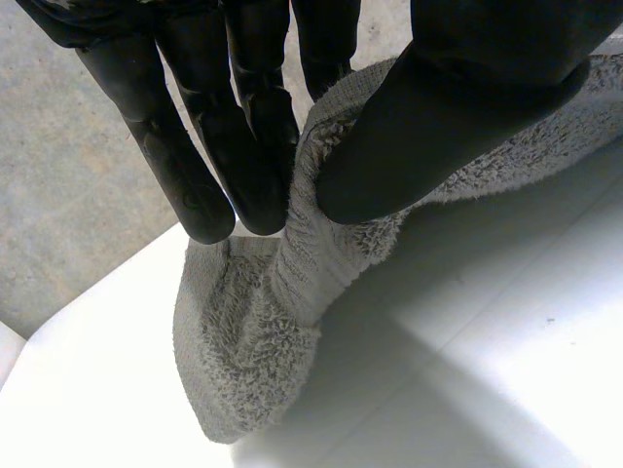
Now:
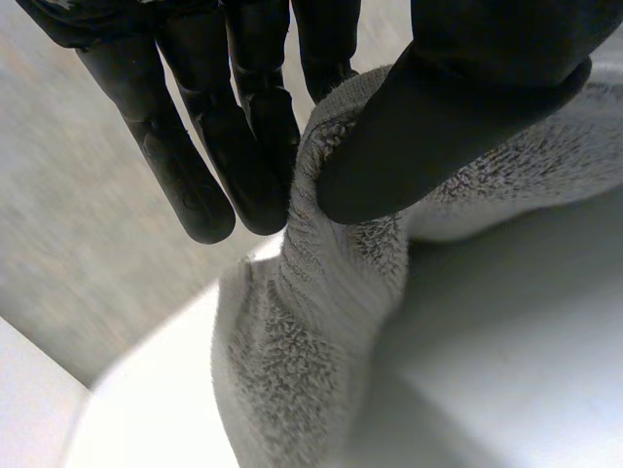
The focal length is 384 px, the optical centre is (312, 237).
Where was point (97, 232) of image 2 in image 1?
[31, 168]
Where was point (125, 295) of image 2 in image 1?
[66, 240]
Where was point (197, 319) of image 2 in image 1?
[144, 265]
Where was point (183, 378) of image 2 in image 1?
[123, 323]
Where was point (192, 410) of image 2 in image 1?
[127, 353]
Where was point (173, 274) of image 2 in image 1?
[121, 219]
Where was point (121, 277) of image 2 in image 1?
[61, 219]
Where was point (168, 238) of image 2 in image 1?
[115, 179]
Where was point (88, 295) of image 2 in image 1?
[22, 238]
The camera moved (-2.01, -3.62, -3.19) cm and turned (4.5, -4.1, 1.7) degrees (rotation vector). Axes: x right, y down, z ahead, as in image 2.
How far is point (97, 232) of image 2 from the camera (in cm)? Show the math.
Same point in image 1: (31, 168)
Lens distortion: small
With the camera's turn undone = (31, 168) rotated by (-4.5, 4.1, -1.7) degrees = (72, 209)
Parallax in x = 72 - 97 = -25 px
Pixels from centre = 72 - 312 = -240 px
Depth = (focal length * move right - pixels from centre * move ahead) / parallax = (384 * (-2.01) - (-240) * (-3.19)) / (-25) = (-771.84 - 765.6) / (-25) = -1537.44 / (-25) = 61.5 cm
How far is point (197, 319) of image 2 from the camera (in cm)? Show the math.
Same point in image 1: (144, 265)
Lens distortion: small
With the camera's turn undone = (144, 265) rotated by (-4.5, 4.1, -1.7) degrees = (176, 299)
Parallax in x = 176 - 197 = -21 px
Pixels from centre = 176 - 312 = -136 px
Depth = (focal length * move right - pixels from centre * move ahead) / parallax = (384 * (-2.01) - (-136) * (-3.19)) / (-21) = (-771.84 - 433.84) / (-21) = -1205.68 / (-21) = 57.4 cm
